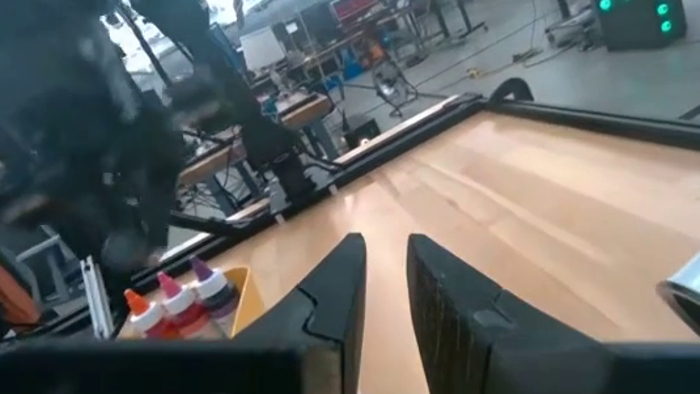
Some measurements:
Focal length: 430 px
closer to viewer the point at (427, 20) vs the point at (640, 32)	point at (640, 32)
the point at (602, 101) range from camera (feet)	8.6
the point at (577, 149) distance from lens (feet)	1.6
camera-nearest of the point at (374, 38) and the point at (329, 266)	point at (329, 266)
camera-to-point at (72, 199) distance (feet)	0.9
